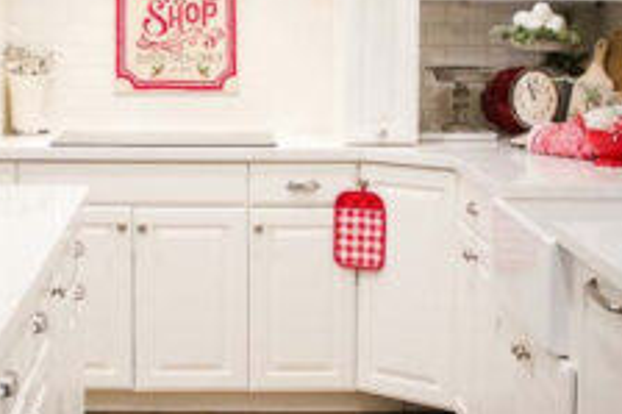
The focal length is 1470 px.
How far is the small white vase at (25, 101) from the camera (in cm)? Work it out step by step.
Edges: (28, 74), (28, 136)
Real size ≈ 21.6 cm
Size in the image = 136 - 74 = 62 px
Distance from the camera = focal length · real size / size in the image = 1470 · 21.6 / 62 = 512.1 cm
